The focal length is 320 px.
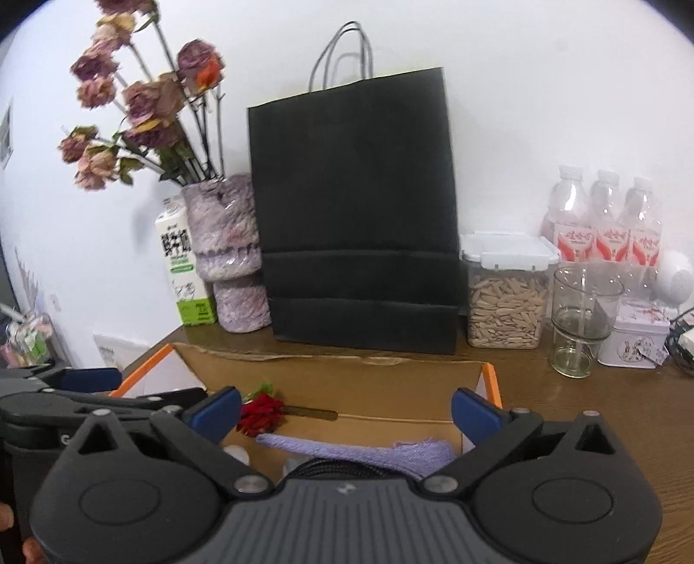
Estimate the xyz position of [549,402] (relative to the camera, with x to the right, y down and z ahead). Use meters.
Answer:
(0.205, 0.091, 0.273)

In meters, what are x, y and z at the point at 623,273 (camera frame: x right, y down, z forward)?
(0.368, -0.054, 0.312)

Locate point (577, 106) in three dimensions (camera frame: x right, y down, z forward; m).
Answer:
(0.312, -0.280, 0.284)

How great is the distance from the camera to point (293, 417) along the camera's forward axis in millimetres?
310

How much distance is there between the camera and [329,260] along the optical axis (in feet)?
1.283

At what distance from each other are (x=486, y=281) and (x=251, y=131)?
0.341m

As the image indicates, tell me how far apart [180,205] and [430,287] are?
42.3 cm

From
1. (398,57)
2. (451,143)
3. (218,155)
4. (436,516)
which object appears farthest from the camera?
(218,155)

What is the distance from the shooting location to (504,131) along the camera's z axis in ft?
1.129

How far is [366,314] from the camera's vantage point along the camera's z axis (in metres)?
0.401

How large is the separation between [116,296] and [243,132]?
0.673 meters

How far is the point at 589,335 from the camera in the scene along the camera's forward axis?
0.290 meters

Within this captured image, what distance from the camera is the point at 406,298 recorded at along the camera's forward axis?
375mm

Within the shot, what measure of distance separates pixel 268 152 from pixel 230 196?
8.6 cm

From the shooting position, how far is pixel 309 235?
387 mm

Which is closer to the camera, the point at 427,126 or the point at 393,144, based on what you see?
the point at 427,126

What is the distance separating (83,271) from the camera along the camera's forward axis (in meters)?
0.829

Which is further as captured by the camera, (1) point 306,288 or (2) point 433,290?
(1) point 306,288

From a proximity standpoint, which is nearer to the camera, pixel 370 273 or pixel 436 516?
pixel 436 516

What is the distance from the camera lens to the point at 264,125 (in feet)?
1.131

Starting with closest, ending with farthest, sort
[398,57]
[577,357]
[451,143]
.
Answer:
[451,143] < [577,357] < [398,57]

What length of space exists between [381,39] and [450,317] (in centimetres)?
39.9

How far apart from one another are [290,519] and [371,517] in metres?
0.014
